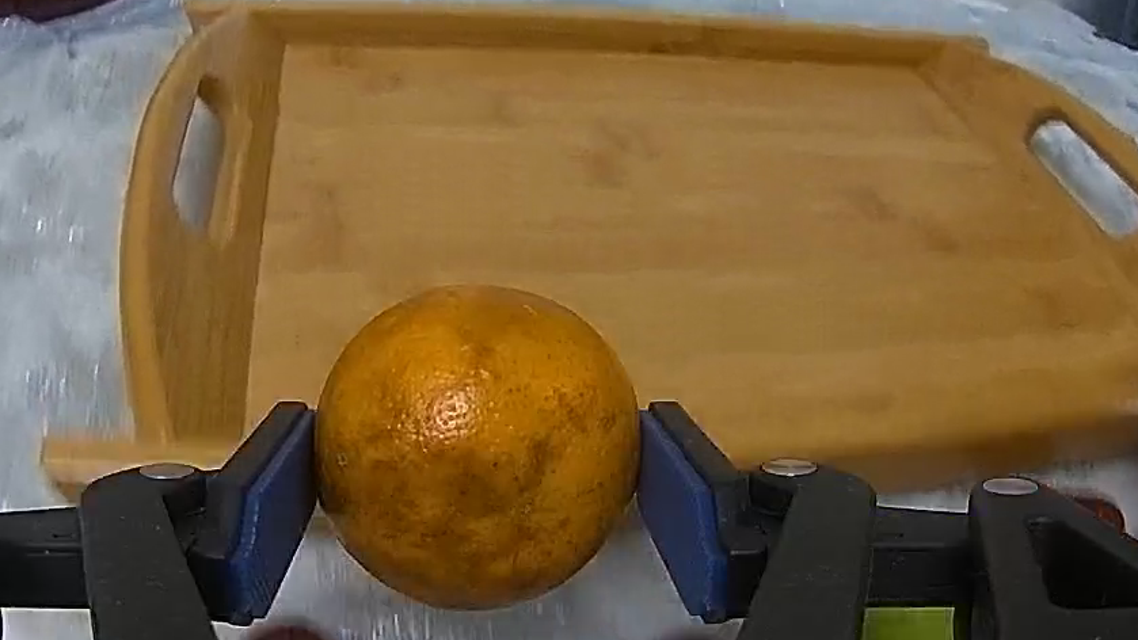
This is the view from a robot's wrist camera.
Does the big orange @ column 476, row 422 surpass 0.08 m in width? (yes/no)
no
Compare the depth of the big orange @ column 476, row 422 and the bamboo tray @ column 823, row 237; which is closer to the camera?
the big orange
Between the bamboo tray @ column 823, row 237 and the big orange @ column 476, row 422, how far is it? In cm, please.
approximately 23.6 cm
